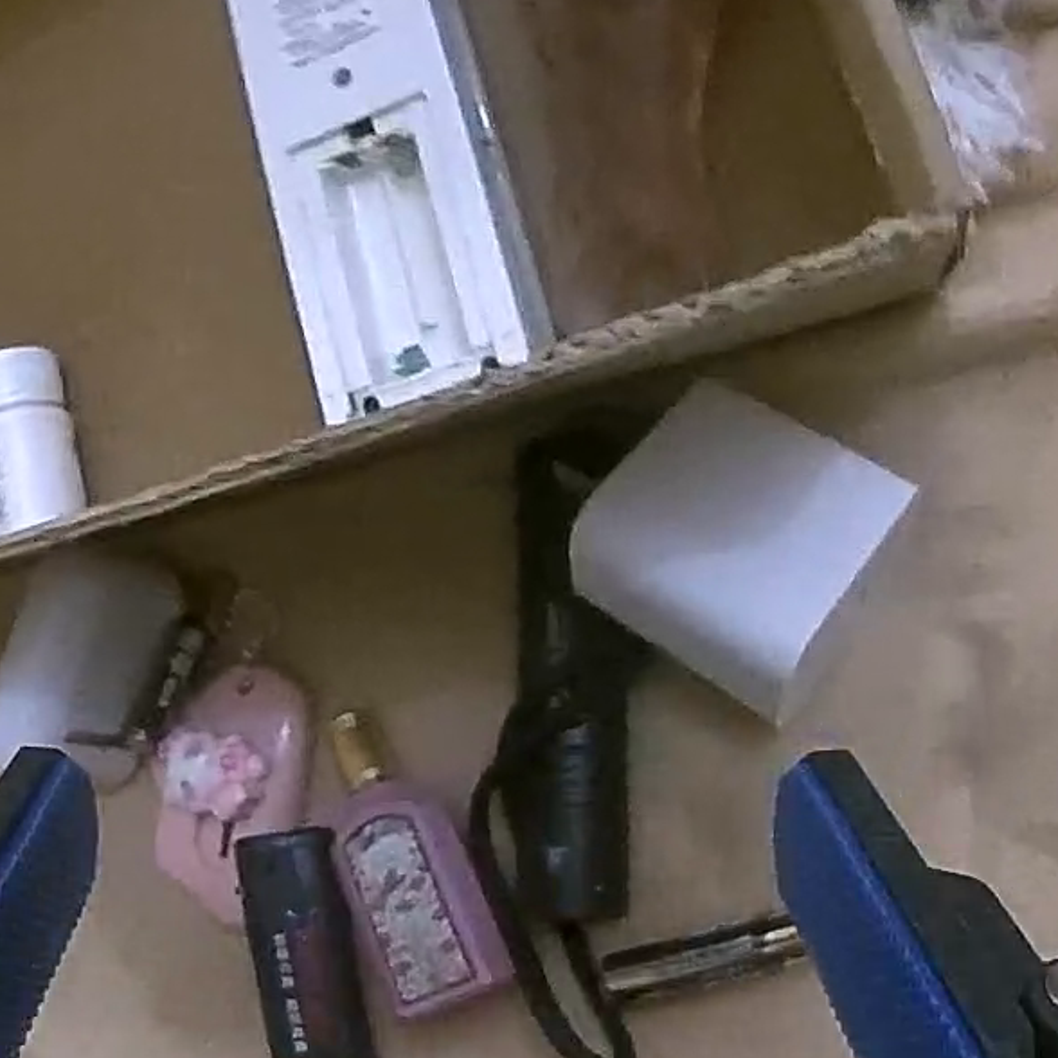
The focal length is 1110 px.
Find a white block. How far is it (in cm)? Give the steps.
Pixel: (742, 547)
Opposite edges: (606, 478), (842, 602)
Apparent span = sqrt((842 - 606)^2 + (602 - 478)^2) = 267 px
Physical span: about 4.1 cm
Distance = focal length * physical span / apparent span = 1110 * 4.1 / 267 = 17.0 cm
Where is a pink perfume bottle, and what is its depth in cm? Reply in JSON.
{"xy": [418, 898], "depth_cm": 19.3}
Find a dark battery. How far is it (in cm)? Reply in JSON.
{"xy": [328, 1033], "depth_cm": 19.0}
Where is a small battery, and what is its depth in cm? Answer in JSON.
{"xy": [706, 961], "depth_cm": 17.2}
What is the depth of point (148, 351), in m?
0.258
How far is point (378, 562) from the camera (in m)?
0.222
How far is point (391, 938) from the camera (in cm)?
19.2
